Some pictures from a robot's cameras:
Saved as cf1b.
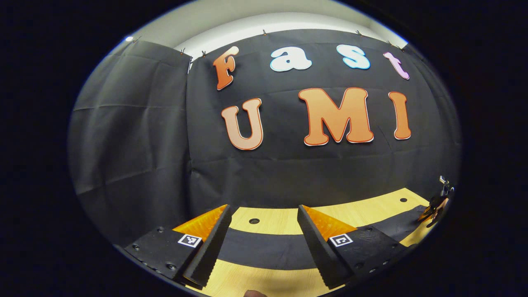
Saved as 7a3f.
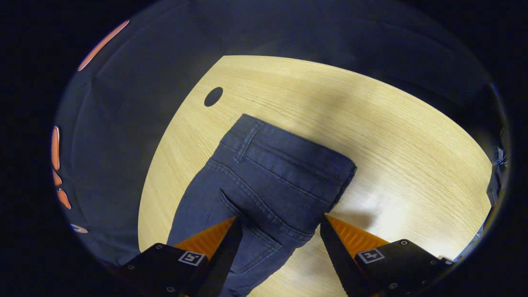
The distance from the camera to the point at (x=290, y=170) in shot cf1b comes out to 689mm.
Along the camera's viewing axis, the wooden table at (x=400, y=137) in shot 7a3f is 124mm out.
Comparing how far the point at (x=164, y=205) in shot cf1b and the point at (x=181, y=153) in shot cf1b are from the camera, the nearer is the point at (x=164, y=205) in shot cf1b.
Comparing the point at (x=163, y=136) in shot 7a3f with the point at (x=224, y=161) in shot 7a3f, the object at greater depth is the point at (x=163, y=136) in shot 7a3f.
